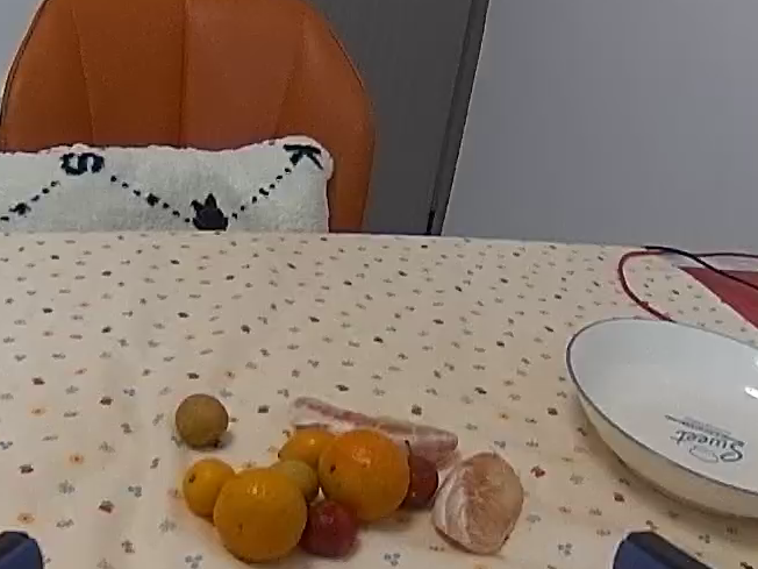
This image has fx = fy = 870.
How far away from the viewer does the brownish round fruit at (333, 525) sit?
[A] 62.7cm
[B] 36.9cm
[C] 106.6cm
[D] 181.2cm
[B]
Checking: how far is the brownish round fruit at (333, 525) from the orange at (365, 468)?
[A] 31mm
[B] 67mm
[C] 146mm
[A]
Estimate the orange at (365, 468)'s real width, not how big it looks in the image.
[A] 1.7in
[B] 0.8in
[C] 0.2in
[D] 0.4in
[A]
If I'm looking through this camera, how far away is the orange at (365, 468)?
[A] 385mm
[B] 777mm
[A]
